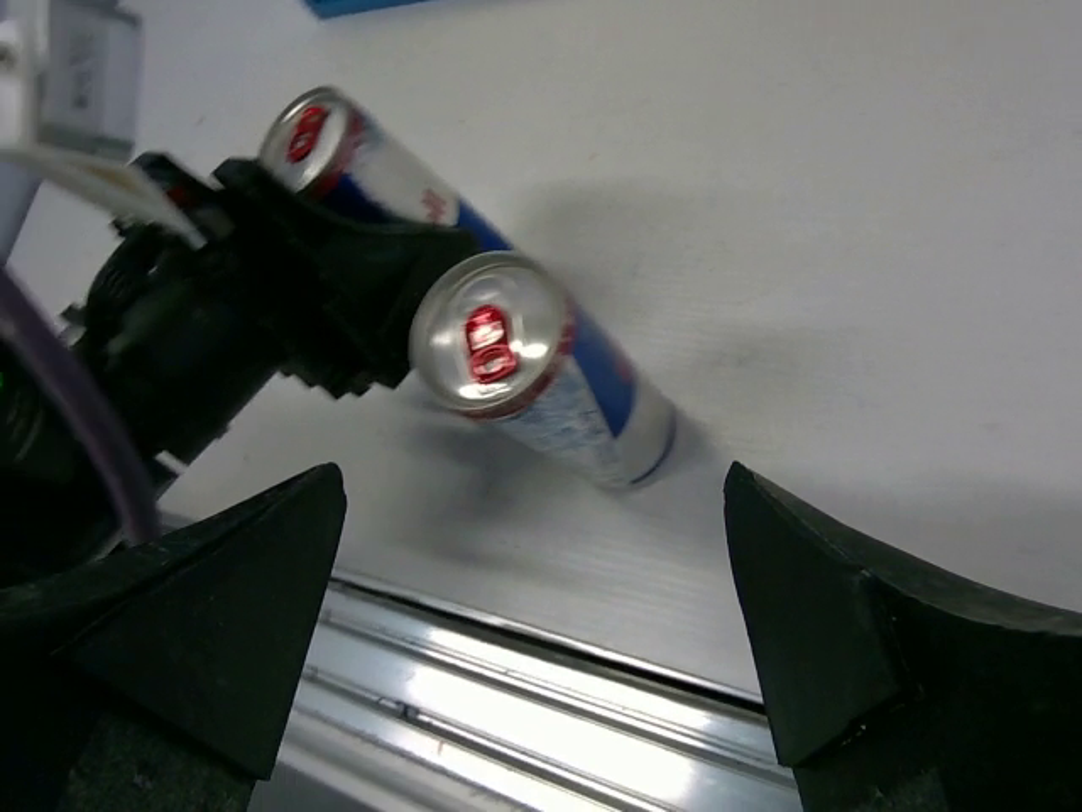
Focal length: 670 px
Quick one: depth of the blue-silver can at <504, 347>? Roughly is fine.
8 inches

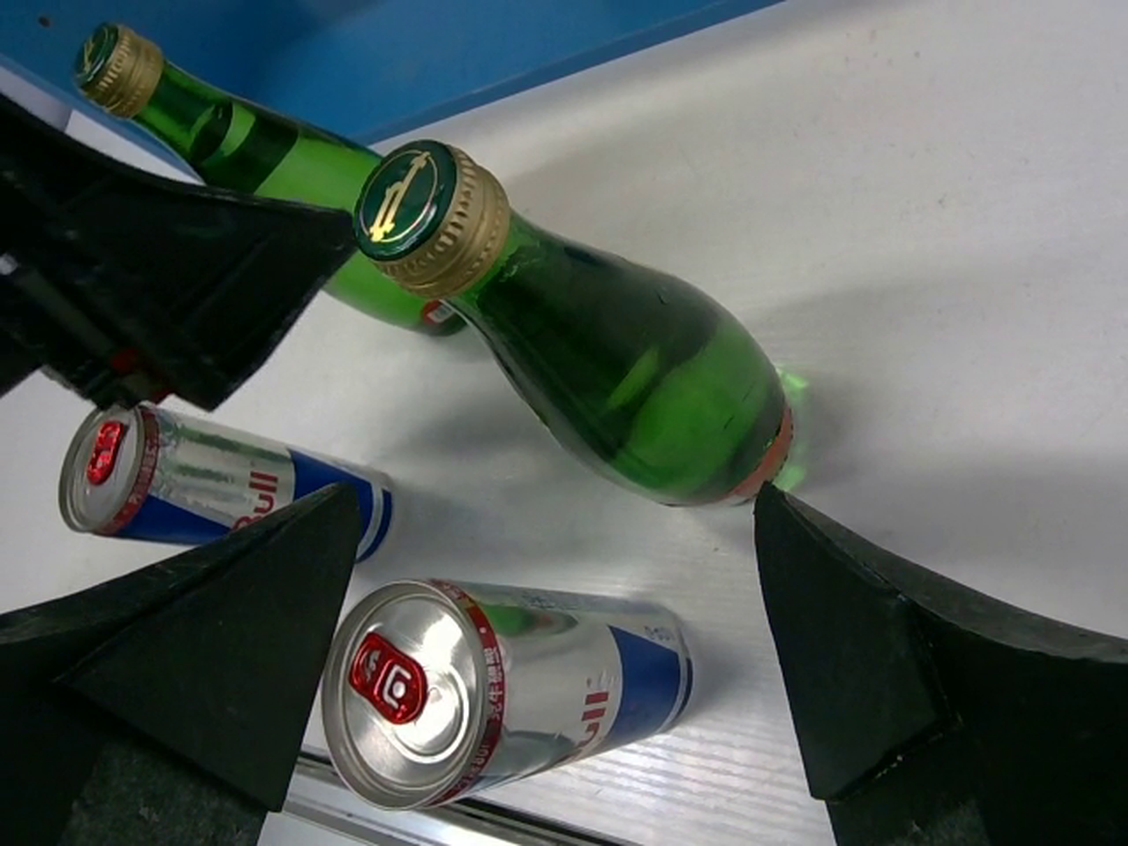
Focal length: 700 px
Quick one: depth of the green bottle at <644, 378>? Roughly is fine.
7 inches

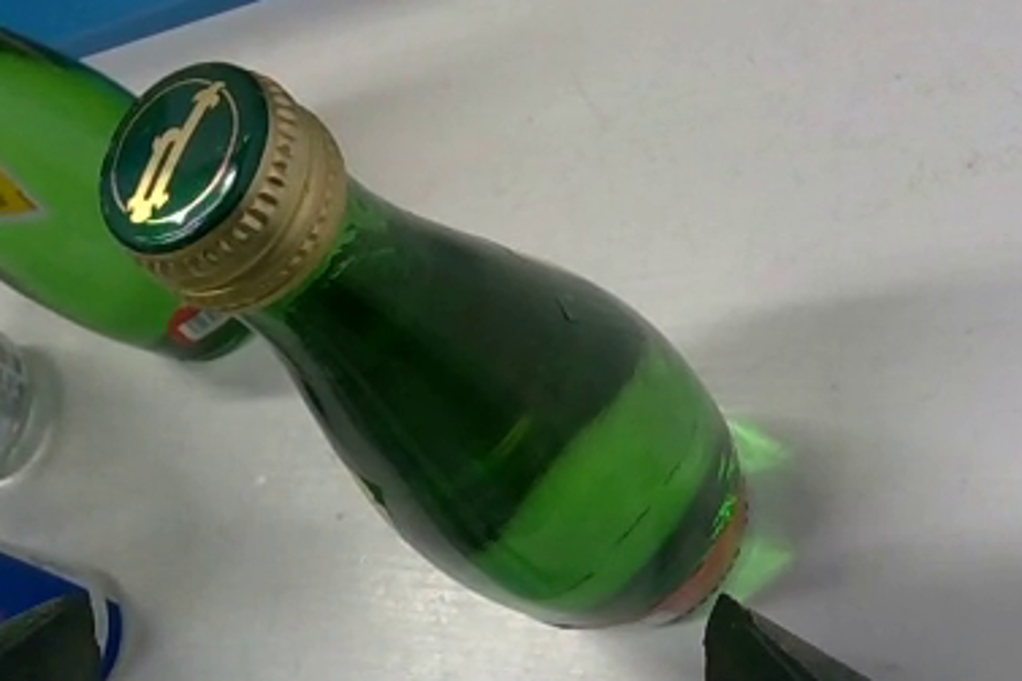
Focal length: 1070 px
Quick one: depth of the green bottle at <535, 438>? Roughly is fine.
7 inches

